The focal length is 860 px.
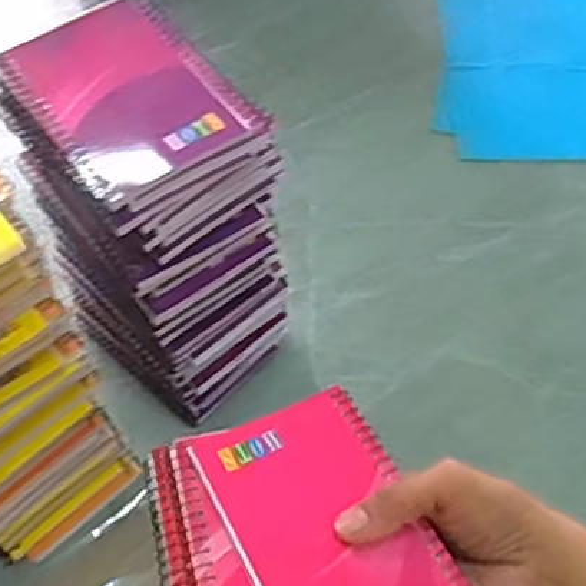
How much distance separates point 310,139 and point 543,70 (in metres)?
0.243

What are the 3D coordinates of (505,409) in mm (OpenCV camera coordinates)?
(152, 83, 612)

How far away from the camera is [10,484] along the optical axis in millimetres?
517

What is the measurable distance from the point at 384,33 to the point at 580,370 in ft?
1.293

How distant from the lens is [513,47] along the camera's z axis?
0.822 metres

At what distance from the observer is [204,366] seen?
0.551 m

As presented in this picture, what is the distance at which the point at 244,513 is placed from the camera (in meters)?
0.392

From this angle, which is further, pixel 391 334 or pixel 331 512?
pixel 391 334

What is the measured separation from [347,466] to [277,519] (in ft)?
0.141

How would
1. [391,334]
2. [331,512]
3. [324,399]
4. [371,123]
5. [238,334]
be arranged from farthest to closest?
[371,123]
[391,334]
[238,334]
[324,399]
[331,512]

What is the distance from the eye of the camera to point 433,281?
65.7 cm

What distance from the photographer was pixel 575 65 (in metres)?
0.799

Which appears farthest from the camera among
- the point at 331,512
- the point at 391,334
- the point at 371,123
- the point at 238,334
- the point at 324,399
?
the point at 371,123

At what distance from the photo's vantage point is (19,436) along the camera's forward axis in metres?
0.498

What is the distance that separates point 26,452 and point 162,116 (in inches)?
8.47

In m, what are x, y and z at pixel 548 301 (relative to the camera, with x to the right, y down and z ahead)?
(0.196, 0.007, 0.649)

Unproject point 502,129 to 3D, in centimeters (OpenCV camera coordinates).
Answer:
(18.8, -14.7, 75.3)

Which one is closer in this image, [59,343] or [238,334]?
[59,343]

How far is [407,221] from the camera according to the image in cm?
68.9

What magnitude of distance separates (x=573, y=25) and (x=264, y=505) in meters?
0.645

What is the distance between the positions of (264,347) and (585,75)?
1.392ft

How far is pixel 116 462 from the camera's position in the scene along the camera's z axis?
578mm

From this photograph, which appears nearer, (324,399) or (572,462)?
(324,399)
